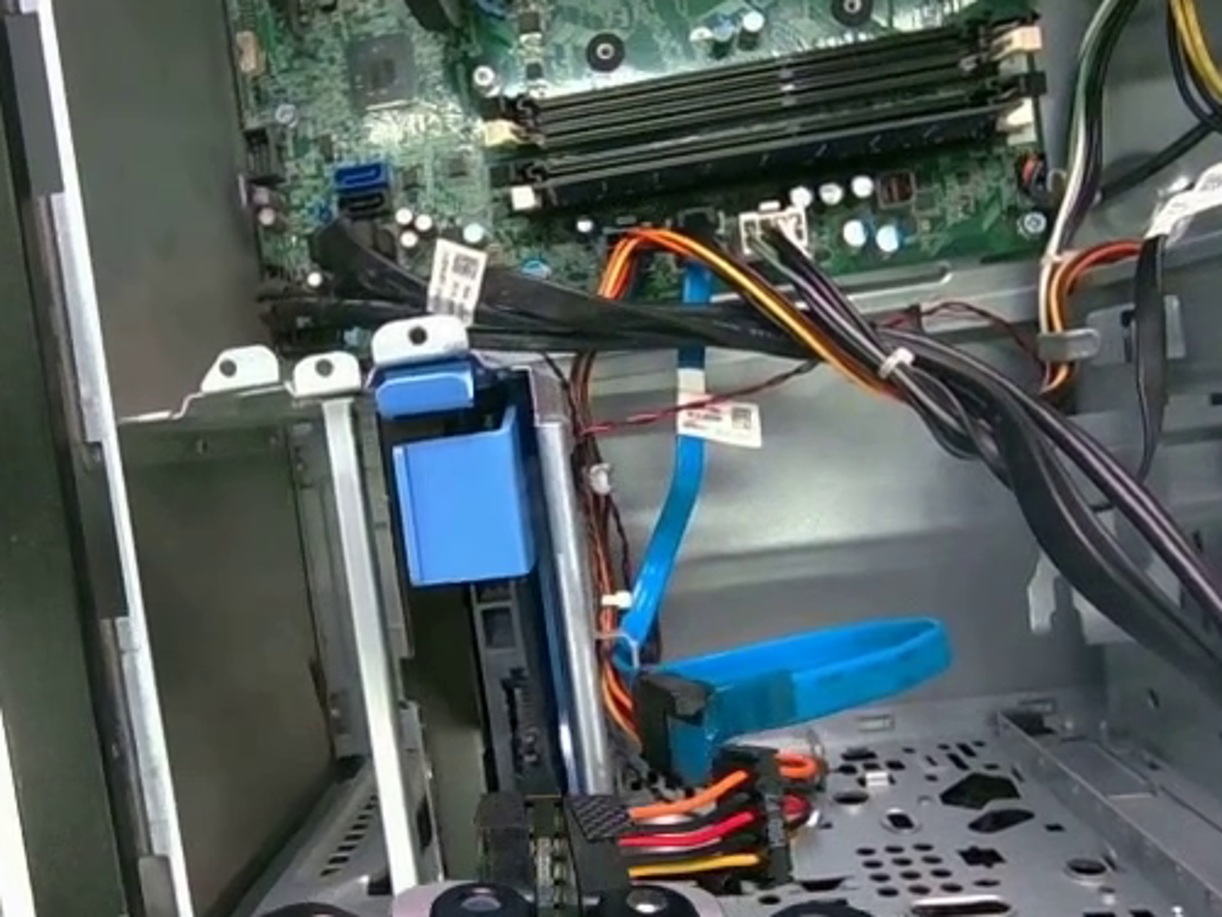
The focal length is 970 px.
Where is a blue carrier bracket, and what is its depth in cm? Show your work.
Position in the image: (703, 701)
Endpoints: (641, 738), (947, 637)
Apparent span = sqrt((947 - 641)^2 + (738 - 637)^2) = 322 px
Real span ≈ 6.2 cm
Distance = focal length * real span / apparent span = 970 * 6.2 / 322 = 18.7 cm
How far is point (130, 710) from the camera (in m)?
0.17
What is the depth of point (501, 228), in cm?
30.8
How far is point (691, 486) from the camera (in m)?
0.26
